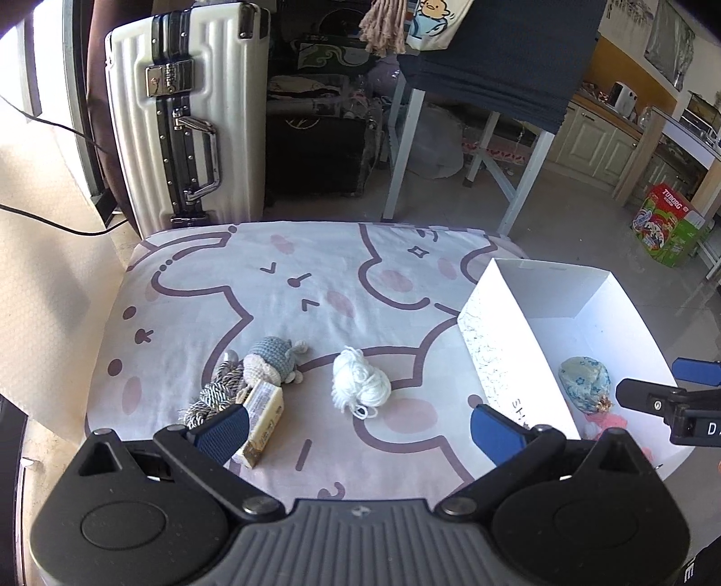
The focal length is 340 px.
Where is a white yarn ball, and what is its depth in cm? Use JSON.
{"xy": [361, 379], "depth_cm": 32.4}
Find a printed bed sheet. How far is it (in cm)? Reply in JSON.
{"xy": [293, 289], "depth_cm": 44.6}
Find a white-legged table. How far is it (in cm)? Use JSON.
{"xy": [408, 143], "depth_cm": 67.5}
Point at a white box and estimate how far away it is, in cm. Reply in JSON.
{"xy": [509, 361], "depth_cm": 33.4}
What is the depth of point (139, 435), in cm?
29.6
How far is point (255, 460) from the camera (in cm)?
29.1
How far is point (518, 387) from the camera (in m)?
0.32
